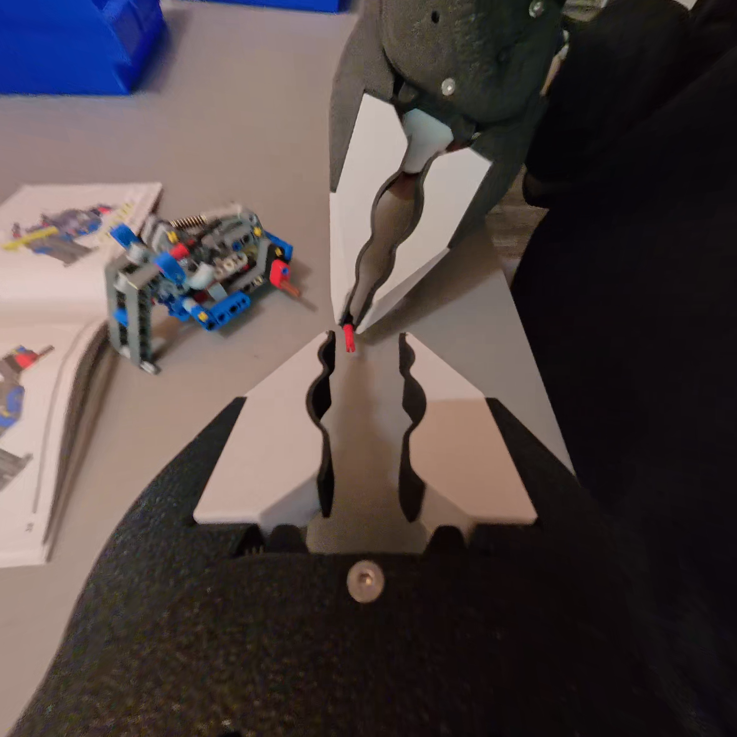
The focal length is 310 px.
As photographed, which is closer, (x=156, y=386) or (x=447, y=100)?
(x=447, y=100)

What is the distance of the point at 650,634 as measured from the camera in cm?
4.8

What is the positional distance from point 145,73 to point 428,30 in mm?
376

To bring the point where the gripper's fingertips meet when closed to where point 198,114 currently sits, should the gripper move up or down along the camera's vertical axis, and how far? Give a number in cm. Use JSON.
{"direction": "up", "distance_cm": 23.3}

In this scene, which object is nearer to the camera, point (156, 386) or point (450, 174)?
point (450, 174)

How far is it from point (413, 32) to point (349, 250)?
8.6 cm

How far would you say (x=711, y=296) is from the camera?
0.433ft

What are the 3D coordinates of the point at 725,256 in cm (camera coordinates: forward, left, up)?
(13.1, -15.1, 4.7)

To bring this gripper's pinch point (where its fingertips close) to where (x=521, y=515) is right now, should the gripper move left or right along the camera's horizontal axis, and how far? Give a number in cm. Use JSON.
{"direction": "right", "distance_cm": 3.2}

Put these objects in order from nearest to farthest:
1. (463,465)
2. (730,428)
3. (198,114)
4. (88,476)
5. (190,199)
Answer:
(463,465), (730,428), (88,476), (190,199), (198,114)

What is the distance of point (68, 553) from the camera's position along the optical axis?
0.143m

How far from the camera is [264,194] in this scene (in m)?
0.256

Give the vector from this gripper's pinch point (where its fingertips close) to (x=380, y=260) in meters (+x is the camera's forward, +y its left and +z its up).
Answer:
(0.079, -0.009, 0.067)

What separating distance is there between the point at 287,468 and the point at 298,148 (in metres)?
0.313

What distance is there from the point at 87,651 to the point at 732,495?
0.630ft

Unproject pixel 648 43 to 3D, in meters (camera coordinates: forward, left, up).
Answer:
(0.186, -0.168, 0.195)

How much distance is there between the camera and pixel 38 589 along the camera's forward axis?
13.7 centimetres

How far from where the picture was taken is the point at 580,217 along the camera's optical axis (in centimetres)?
20.4

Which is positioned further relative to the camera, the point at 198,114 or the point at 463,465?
the point at 198,114

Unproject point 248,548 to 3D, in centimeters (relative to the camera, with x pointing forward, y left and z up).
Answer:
(6.0, 2.3, -3.5)

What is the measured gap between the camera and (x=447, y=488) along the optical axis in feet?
0.226

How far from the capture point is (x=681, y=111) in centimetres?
16.1

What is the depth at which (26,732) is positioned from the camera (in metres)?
0.038

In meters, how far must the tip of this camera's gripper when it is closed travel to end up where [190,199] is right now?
0.211

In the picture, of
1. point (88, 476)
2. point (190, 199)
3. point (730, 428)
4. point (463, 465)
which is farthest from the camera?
point (190, 199)

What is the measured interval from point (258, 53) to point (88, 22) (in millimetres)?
167

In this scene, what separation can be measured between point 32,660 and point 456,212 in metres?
0.266
